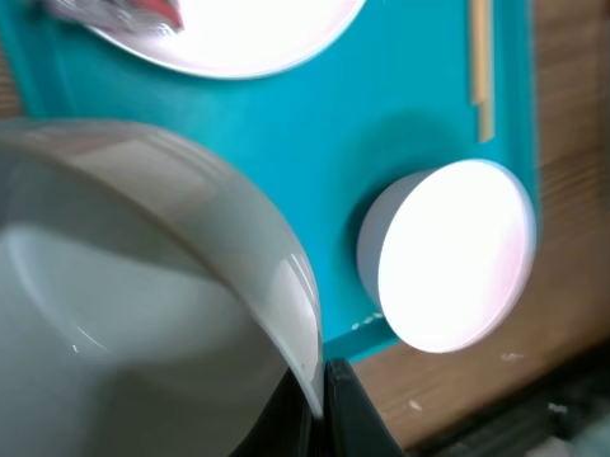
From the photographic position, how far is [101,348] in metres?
0.13

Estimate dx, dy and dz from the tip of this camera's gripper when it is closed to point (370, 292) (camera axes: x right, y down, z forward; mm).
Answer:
(37, 5, 154)

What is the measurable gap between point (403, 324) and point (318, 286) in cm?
5.8

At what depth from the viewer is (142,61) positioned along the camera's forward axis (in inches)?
8.00

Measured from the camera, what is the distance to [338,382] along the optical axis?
7.7cm

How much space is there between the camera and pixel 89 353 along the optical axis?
0.13 m

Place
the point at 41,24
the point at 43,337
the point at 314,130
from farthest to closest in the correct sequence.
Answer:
the point at 314,130, the point at 41,24, the point at 43,337

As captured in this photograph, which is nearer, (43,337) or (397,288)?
(43,337)

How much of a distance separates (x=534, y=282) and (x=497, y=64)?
18.5cm

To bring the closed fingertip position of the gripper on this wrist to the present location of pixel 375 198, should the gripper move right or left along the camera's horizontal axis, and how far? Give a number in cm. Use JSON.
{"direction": "right", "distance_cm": 4.3}

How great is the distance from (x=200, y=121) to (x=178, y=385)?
136 mm

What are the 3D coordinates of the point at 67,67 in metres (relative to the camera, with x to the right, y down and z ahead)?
(-0.109, -0.074, 0.193)

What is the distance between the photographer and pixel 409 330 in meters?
0.25

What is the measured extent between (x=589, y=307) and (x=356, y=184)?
0.959 ft

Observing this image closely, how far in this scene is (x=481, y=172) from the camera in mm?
242

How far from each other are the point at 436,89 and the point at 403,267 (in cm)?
11.9

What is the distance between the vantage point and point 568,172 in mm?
336

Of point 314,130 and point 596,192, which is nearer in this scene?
point 314,130

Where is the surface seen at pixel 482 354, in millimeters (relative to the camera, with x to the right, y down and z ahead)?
(149, 106, 340)

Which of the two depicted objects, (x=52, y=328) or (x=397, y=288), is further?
(x=397, y=288)

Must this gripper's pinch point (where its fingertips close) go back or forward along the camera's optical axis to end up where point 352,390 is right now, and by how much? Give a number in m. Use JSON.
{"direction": "back", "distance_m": 0.021}

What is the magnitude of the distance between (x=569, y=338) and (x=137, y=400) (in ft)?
1.31

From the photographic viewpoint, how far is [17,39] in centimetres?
18.0

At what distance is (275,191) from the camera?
24.0cm

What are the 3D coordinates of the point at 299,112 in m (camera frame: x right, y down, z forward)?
(-0.003, -0.066, 0.237)

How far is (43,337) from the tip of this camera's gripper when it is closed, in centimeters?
8.6

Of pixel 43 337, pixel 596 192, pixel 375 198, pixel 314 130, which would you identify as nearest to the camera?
pixel 43 337
